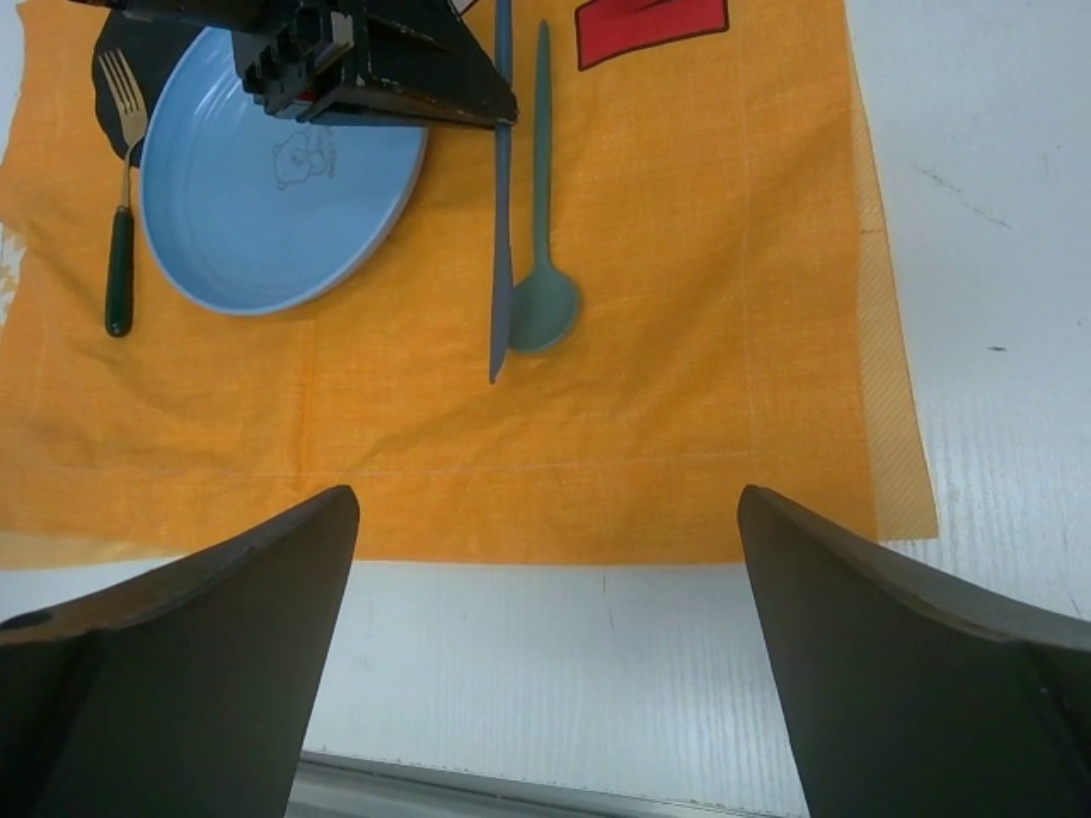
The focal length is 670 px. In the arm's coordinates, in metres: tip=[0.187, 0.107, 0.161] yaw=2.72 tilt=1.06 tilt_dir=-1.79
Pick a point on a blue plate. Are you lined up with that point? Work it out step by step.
Blue plate: pixel (266, 208)
Spot straight below the gripper: (668, 503)
Gap right in the image ≈ -0.229 m
Gap up in the image ≈ 0.174 m
Image right, in the arm's axes = (cos(yaw), sin(yaw)) = (cos(2.72), sin(2.72)) = (-0.912, 0.409)
Image up, in the arm's axes = (-sin(yaw), cos(yaw)) = (-0.409, -0.912)
Move = gap right · image right + gap up · image up = -0.229 · (-0.912, 0.409) + 0.174 · (-0.409, -0.912) = (0.138, -0.252) m
Target = tip + move = (0.187, 0.107) + (0.138, -0.252) = (0.325, -0.145) m
Distance to move = √(0.138² + (-0.252)²) = 0.287 m
Lined up (within 0.02 m)? 0.287 ≥ 0.02, so no
